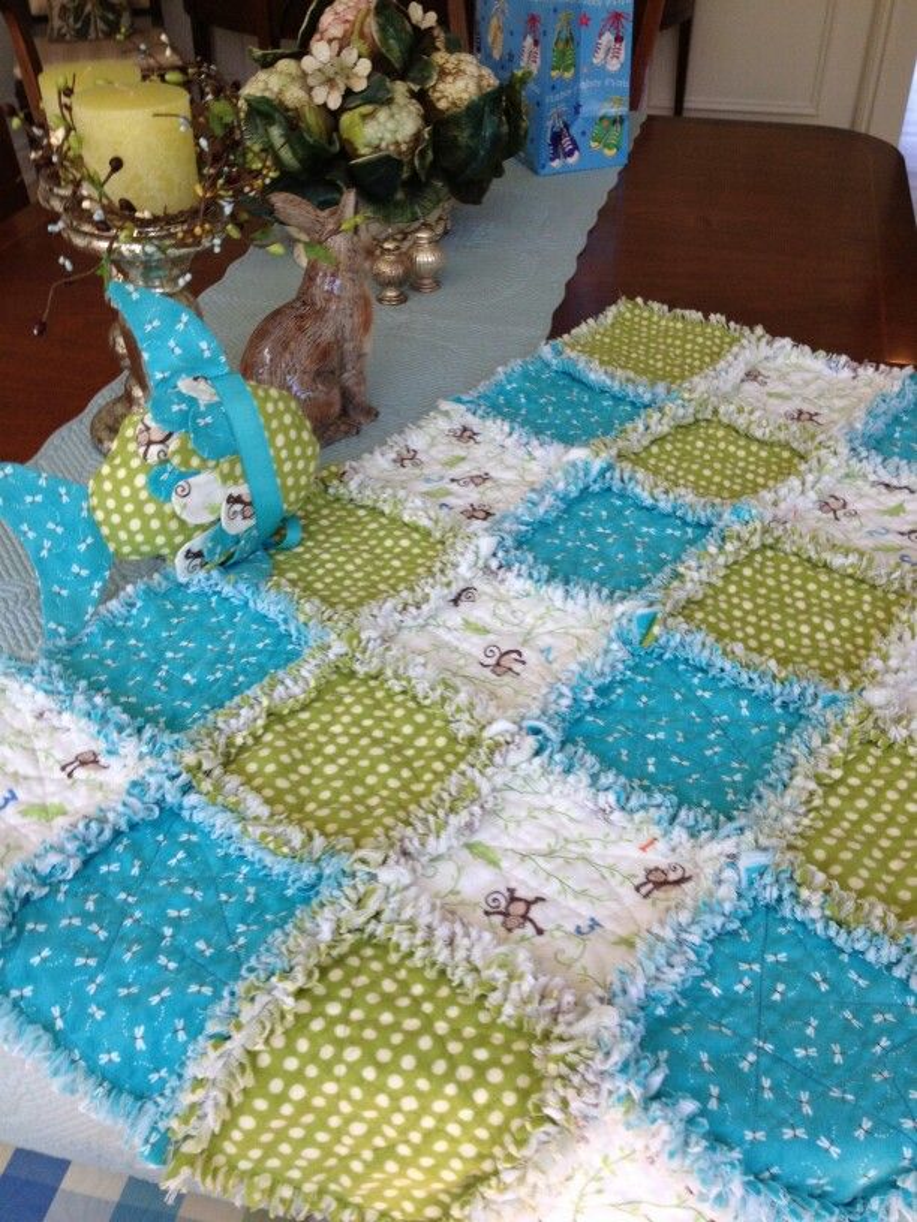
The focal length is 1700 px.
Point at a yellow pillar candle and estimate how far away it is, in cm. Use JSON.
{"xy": [140, 143], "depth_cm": 117.9}
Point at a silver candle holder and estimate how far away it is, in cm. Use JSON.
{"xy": [140, 268], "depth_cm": 125.8}
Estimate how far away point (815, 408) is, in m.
1.351
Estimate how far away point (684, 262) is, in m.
1.617
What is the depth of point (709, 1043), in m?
0.870
